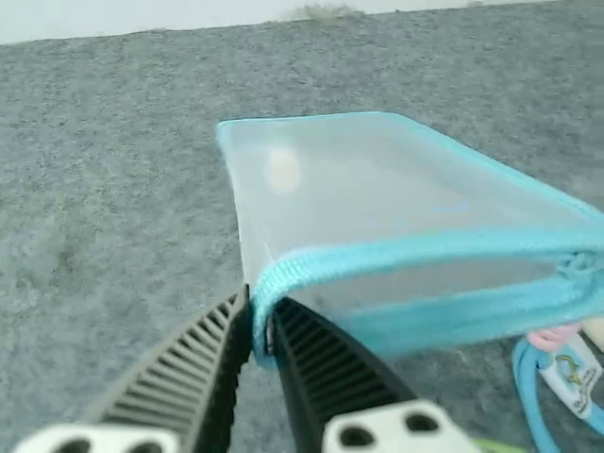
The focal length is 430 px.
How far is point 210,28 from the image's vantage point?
0.425m

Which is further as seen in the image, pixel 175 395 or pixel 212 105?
pixel 212 105

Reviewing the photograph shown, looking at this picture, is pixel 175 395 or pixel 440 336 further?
pixel 440 336

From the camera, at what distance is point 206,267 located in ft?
0.811

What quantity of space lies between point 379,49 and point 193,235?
9.86 inches

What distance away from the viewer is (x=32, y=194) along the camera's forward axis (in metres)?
0.290

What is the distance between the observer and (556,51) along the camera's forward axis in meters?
0.375

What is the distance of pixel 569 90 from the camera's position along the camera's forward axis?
1.113 feet

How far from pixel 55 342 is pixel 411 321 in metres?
0.185

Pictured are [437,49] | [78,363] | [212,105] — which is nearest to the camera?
[78,363]

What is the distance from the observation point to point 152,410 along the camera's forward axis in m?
0.082

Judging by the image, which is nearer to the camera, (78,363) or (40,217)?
(78,363)

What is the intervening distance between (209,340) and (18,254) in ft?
0.708

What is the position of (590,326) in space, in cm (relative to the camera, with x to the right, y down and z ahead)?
(14.4, 4.9, 21.2)

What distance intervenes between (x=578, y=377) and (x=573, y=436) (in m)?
0.026

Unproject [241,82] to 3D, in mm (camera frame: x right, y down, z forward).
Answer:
(-50, -123, 366)

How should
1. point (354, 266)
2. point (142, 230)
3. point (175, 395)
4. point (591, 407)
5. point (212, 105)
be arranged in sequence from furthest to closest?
point (212, 105) > point (142, 230) > point (591, 407) > point (354, 266) > point (175, 395)

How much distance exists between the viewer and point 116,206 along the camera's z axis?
28.1 centimetres

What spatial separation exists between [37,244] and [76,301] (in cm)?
5.5

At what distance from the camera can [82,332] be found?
22.5cm

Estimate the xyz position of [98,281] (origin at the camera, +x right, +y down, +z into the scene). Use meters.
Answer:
(-0.115, 0.031, 0.245)

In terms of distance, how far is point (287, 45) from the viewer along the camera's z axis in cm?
40.0

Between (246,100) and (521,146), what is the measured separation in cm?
21.1
